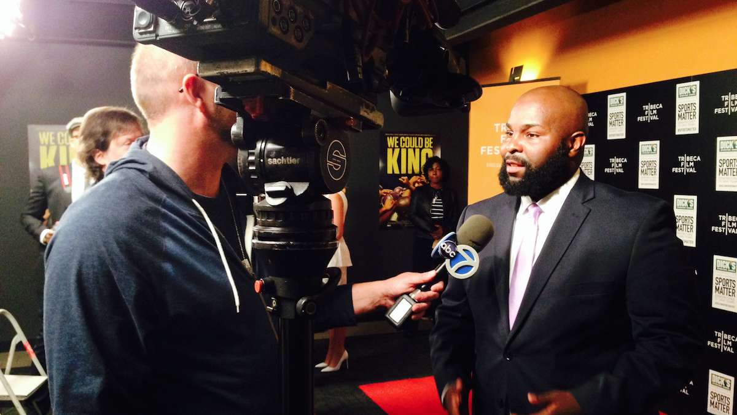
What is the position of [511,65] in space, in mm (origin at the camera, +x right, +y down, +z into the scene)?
(1497, -1487, 5172)

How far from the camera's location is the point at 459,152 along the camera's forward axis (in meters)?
6.47

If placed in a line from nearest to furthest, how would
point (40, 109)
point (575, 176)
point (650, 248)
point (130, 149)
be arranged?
point (130, 149) < point (650, 248) < point (575, 176) < point (40, 109)

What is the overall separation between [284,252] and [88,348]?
36cm

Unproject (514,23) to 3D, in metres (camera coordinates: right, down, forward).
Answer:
(1.41, -1.78, 4.77)

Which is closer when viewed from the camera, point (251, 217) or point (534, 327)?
point (251, 217)

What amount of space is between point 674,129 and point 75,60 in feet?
17.5

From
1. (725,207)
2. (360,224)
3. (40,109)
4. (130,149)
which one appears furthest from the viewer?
(360,224)

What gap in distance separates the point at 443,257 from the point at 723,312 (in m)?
2.81

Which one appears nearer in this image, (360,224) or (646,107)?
(646,107)

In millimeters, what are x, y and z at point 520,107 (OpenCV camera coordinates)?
(573, -375, 1859)

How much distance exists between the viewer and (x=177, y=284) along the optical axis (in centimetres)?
92

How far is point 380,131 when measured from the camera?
5883 millimetres

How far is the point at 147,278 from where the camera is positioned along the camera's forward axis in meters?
0.89

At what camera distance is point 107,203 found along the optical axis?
2.96 ft

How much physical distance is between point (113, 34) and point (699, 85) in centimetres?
511

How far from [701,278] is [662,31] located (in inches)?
70.9

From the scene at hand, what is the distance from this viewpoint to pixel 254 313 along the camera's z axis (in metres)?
1.02

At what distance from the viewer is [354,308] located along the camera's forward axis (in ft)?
3.56

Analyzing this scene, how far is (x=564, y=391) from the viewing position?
4.38 ft

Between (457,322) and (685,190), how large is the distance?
2310 mm

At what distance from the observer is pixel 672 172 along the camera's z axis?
10.7ft

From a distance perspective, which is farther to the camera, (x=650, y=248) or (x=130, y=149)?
(x=650, y=248)
